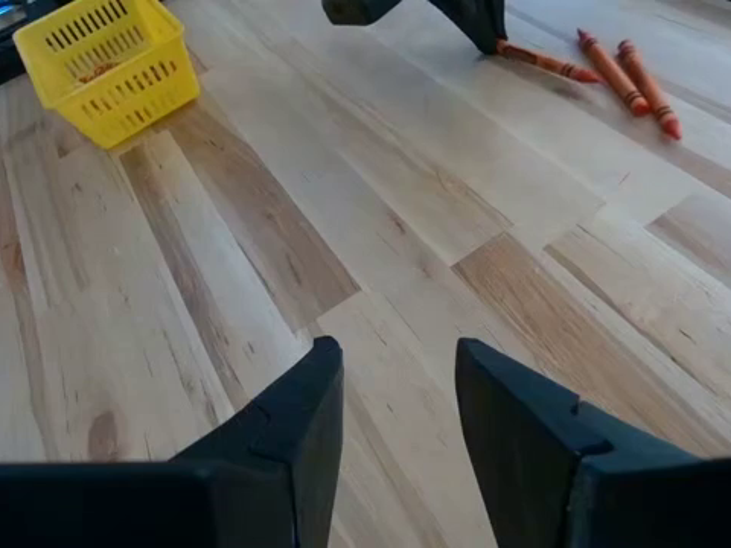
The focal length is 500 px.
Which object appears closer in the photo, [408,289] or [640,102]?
[408,289]

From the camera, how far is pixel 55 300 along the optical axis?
0.311 metres

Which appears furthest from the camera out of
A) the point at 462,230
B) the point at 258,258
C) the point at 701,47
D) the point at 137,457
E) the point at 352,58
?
the point at 352,58

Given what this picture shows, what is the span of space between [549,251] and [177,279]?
0.215 metres

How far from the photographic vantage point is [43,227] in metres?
0.355

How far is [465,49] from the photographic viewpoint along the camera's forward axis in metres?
0.367

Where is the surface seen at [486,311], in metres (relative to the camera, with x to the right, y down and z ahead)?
(0.060, 0.018, 0.245)

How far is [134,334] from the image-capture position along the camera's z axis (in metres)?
0.283

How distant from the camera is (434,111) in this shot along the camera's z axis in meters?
0.335

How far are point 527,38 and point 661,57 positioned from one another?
3.51 inches

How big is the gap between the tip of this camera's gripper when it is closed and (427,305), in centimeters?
14.7

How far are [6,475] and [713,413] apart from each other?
0.238 m

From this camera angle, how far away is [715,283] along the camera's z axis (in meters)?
0.229

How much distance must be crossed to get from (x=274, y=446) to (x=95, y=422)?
24.3 cm

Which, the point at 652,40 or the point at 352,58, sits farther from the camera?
the point at 352,58

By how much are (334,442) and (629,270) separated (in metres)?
0.206

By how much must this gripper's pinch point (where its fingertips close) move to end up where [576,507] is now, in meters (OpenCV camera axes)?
(0.016, 0.010, -0.049)

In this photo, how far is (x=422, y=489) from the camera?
0.206 m

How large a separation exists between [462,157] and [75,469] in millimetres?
297

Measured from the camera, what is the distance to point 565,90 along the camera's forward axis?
32.1 centimetres

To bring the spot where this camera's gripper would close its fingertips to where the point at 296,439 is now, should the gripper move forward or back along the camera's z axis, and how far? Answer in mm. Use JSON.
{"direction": "back", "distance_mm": 47}

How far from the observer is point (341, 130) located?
0.344 metres

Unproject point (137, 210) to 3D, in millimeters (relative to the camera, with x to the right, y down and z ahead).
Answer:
(-160, -44, 344)

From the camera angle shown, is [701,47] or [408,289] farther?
[701,47]

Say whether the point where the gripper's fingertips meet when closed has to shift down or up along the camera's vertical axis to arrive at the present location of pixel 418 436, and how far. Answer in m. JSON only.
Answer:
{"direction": "down", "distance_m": 0.053}

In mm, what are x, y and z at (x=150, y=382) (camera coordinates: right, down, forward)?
(-116, 58, 263)

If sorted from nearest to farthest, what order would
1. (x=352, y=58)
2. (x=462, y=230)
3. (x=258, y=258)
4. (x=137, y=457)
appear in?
(x=137, y=457), (x=462, y=230), (x=258, y=258), (x=352, y=58)
